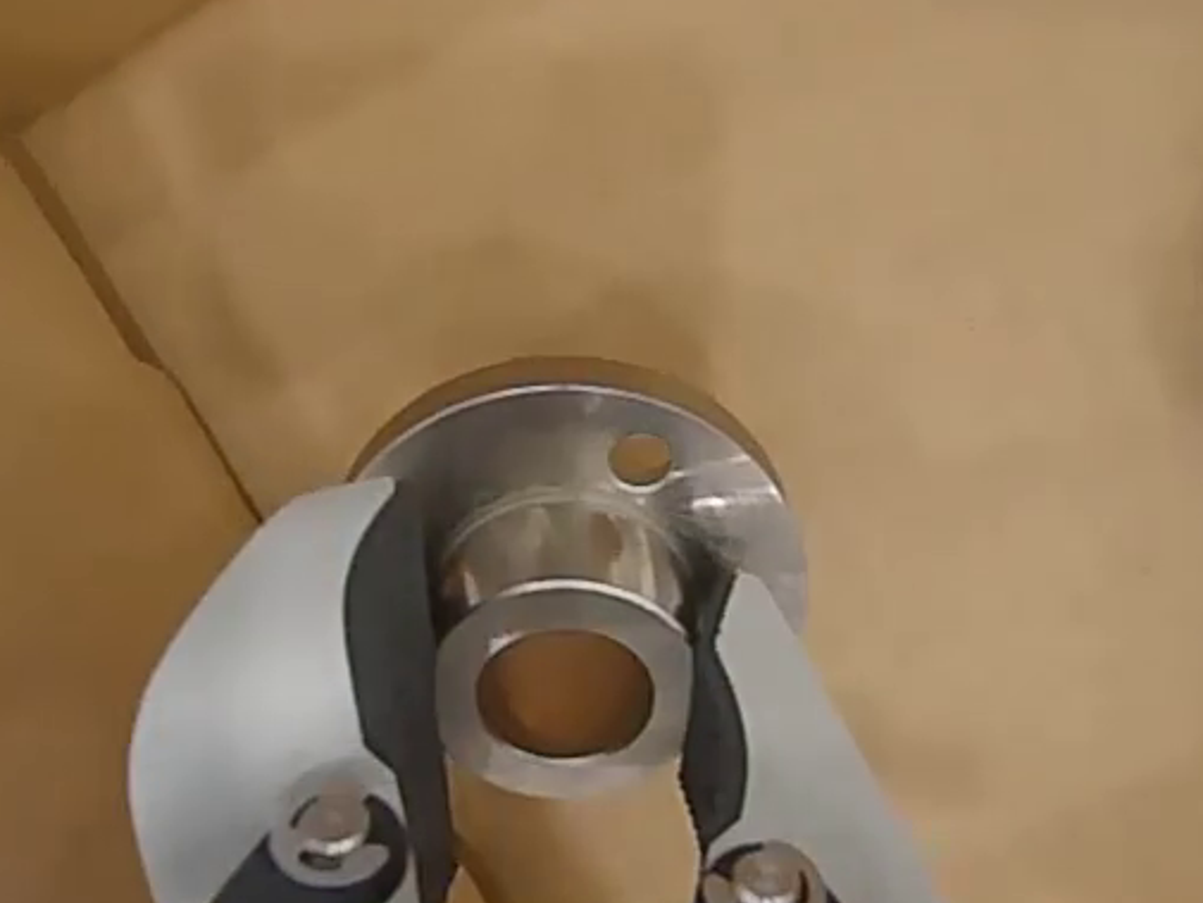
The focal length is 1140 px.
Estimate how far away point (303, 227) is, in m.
0.148
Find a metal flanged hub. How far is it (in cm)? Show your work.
Pixel: (582, 499)
Endpoints: (533, 366), (662, 763)
Apparent size = √((662 − 533)² + (763 − 366)²) = 417 px
Physical size ≈ 4.7 cm
Depth = focal length × physical size ÷ apparent size = 1140 × 4.7 ÷ 417 = 12.8 cm
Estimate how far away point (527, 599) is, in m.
0.118
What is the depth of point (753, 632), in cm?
11.6
